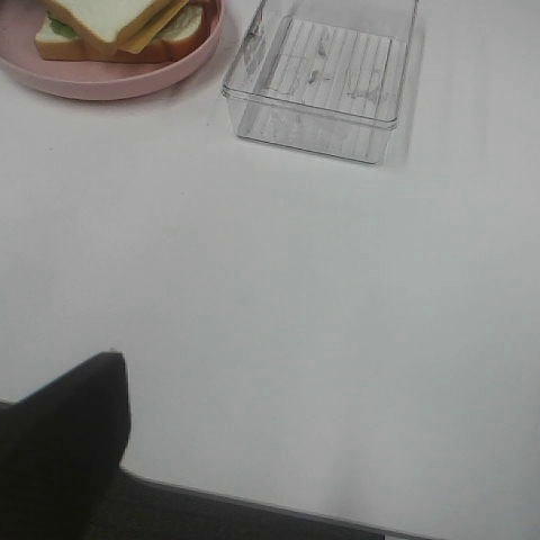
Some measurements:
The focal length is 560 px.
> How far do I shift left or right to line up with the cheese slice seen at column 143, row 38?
Left: 15.4 centimetres.
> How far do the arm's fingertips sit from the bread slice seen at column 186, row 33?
43.7 centimetres.
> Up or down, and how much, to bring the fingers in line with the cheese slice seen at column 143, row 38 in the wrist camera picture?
Up: 6.8 centimetres.
